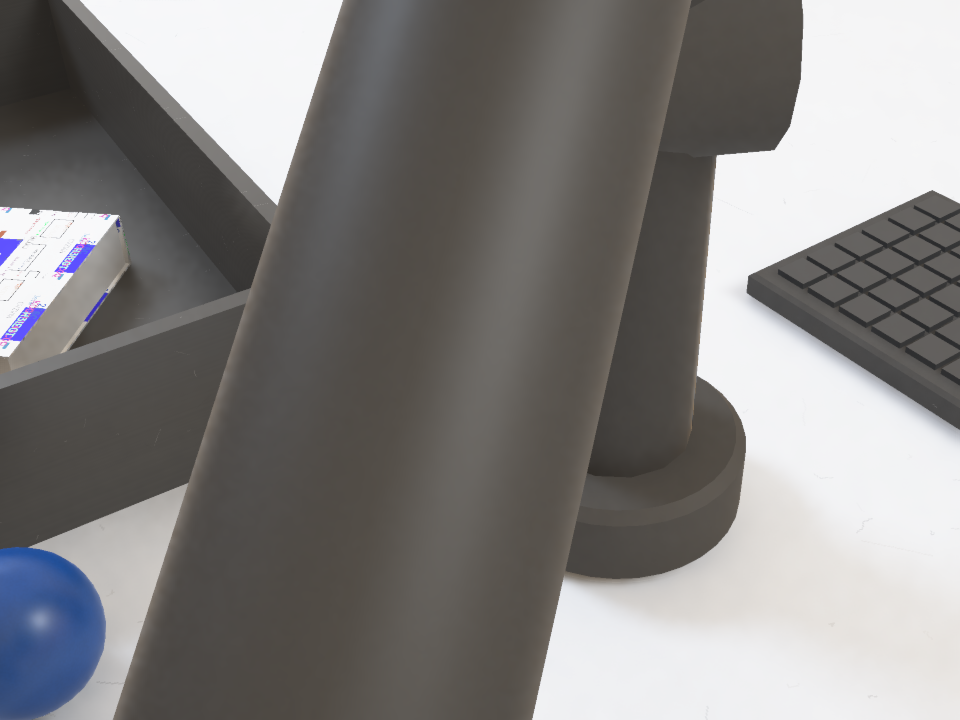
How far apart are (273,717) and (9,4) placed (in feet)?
2.32

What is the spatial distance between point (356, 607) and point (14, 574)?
0.28 meters

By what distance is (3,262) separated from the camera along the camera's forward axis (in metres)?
0.59

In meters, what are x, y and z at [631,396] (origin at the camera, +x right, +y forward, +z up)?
(0.052, 0.431, -0.013)

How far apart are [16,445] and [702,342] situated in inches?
11.74

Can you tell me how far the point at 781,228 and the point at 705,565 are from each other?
0.24m

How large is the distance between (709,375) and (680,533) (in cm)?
12.3

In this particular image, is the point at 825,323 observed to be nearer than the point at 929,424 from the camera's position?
No

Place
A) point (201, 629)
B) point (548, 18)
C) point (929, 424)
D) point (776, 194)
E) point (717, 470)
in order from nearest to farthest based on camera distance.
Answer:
1. point (201, 629)
2. point (548, 18)
3. point (717, 470)
4. point (929, 424)
5. point (776, 194)

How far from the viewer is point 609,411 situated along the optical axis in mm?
437

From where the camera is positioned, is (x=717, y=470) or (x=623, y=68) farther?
(x=717, y=470)

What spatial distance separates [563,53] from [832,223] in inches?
19.52

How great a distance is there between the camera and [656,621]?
44.6cm

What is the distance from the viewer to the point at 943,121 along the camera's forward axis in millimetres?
735

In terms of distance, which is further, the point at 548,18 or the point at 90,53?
the point at 90,53

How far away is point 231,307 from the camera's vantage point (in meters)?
0.48

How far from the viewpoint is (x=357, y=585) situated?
0.525 ft

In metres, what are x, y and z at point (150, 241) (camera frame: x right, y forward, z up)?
(-0.172, 0.655, 0.062)

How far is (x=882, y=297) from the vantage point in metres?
0.57

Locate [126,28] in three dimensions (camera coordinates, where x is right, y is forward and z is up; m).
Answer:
(-0.251, 0.888, 0.235)

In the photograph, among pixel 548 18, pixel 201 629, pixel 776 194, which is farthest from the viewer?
pixel 776 194

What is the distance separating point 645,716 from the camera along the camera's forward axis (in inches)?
16.32

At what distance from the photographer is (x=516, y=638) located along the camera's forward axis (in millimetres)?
170
